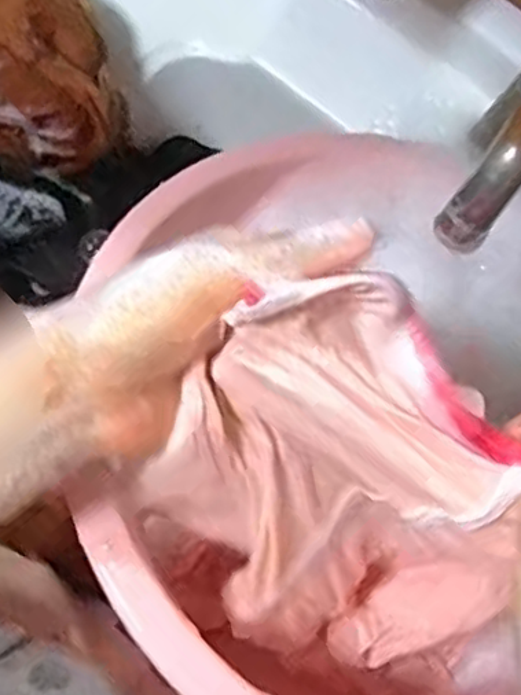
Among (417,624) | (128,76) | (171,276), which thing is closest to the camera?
(171,276)

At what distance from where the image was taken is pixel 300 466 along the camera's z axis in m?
0.358

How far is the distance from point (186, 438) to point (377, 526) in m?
0.119

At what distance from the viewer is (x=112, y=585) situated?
382 mm

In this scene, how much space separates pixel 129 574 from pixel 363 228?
7.80 inches

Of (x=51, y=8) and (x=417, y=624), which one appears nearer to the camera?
(x=417, y=624)

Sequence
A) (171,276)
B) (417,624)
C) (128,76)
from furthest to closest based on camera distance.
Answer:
1. (128,76)
2. (417,624)
3. (171,276)

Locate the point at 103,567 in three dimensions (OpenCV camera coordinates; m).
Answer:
(-0.074, 0.104, 0.383)

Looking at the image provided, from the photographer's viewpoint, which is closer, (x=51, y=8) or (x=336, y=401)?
(x=336, y=401)

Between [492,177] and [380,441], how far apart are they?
13.3cm

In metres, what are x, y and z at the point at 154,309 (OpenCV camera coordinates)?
(-0.040, -0.014, 0.302)

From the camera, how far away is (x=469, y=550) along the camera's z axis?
336 millimetres

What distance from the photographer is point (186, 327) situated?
11.88 inches

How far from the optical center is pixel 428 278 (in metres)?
0.563

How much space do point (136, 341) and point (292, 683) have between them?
326mm

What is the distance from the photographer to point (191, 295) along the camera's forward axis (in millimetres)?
301

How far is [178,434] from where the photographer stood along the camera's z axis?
0.339 m

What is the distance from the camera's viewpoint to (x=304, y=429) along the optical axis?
0.335 m

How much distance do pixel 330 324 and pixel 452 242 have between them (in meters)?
0.110

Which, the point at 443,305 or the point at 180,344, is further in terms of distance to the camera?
the point at 443,305

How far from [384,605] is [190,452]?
17.9 centimetres

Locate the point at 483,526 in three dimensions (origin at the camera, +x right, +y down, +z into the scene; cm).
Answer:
(8.9, 7.2, 33.0)

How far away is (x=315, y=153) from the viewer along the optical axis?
0.553 metres
